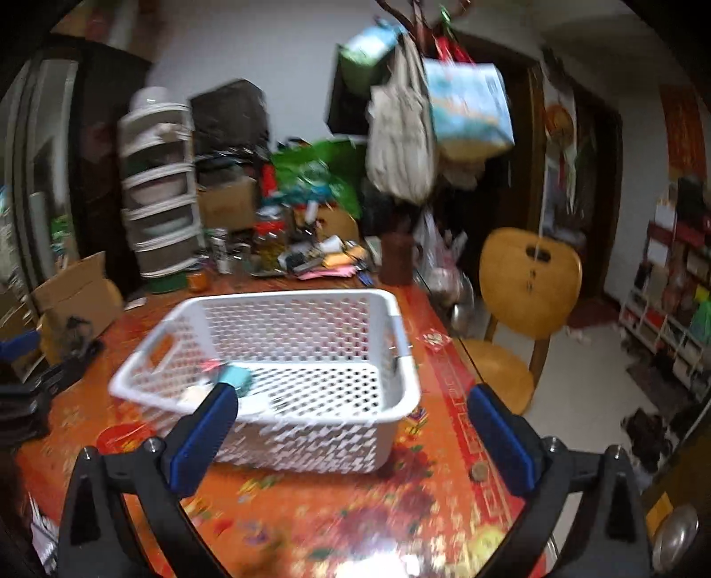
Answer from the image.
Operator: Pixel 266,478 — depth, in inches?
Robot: 10.2 in.
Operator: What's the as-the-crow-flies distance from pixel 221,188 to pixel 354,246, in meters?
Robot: 0.719 m.
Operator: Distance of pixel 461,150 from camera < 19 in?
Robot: No.
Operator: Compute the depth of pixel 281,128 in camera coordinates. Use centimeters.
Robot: 128.1 cm.
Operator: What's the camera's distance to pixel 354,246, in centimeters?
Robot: 81.6 cm.
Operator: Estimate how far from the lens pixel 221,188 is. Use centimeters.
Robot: 103.8 cm.
